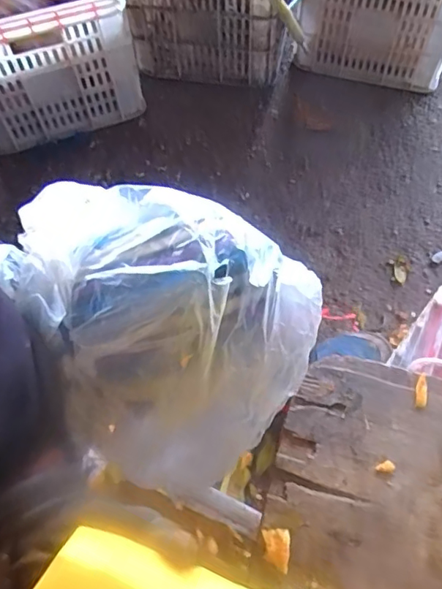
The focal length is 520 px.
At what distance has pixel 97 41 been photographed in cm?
92.3

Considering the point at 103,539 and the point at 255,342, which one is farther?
the point at 255,342

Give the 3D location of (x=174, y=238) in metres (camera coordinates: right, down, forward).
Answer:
(-0.036, -0.044, 0.402)

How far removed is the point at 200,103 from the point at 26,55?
0.376m

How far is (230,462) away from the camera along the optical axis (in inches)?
18.91

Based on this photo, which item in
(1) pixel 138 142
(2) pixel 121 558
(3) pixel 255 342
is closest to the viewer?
(2) pixel 121 558

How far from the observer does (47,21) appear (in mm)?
859

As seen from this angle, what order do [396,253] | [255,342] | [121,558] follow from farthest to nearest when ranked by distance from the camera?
1. [396,253]
2. [255,342]
3. [121,558]

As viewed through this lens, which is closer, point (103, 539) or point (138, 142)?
point (103, 539)

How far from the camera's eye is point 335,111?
1114mm

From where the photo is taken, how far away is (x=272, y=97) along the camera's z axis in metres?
1.113

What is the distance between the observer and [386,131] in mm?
1070

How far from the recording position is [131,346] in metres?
0.399

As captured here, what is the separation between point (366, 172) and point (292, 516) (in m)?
0.762

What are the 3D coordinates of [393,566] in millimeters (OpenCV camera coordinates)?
(130, 204, 412)

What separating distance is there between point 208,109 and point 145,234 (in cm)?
80.3

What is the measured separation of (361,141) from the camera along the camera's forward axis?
1.063 metres

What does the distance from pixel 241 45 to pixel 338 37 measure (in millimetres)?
208

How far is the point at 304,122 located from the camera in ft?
3.634

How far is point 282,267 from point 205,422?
140mm

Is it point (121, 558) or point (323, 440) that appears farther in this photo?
point (323, 440)

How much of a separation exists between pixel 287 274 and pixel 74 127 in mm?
817

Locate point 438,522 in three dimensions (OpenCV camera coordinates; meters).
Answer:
(0.170, 0.177, 0.423)
